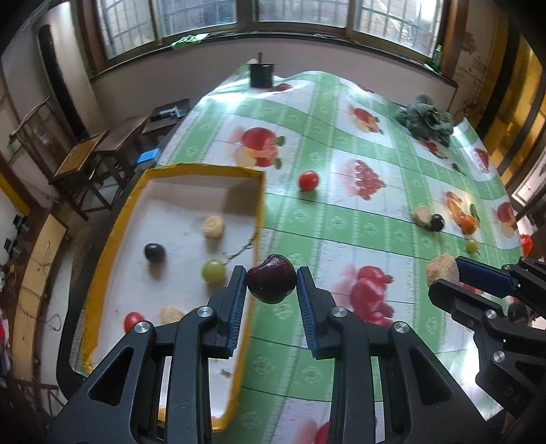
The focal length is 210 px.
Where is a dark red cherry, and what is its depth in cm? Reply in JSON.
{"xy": [271, 283], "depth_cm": 10.9}
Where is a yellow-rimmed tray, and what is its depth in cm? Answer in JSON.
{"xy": [205, 168], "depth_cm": 26.4}
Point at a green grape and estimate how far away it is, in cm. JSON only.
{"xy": [213, 270], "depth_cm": 21.5}
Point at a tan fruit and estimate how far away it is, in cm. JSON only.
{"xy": [212, 225], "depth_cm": 24.5}
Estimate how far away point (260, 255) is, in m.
0.253
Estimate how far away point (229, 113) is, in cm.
34.7
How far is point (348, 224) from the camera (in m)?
0.275
